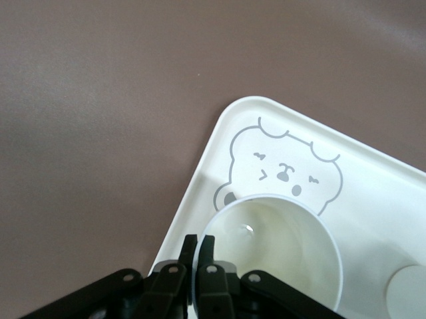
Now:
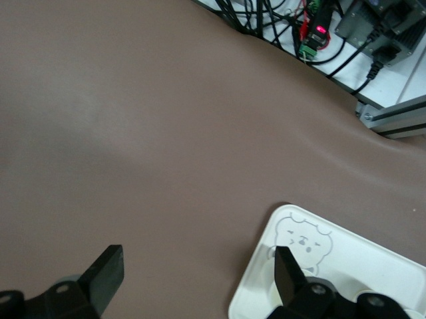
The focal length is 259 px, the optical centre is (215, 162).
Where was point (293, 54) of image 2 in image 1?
out of view
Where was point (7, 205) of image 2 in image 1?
out of view
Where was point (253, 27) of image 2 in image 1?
out of view
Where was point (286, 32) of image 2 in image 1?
out of view
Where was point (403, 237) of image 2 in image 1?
out of view
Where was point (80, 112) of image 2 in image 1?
out of view
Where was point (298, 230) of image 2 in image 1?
[275, 153]
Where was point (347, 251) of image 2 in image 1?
[372, 192]
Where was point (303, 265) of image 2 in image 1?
[288, 221]
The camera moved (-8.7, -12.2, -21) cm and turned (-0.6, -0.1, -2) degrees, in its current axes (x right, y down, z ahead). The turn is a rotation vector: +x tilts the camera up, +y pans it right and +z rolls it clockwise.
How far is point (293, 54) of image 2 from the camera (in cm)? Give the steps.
Same point in image 1: out of view, so can't triangulate
Estimated depth ≈ 45.2 cm
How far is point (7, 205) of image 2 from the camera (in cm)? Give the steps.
Same point in image 1: out of view, so can't triangulate
Estimated depth ≈ 40.3 cm
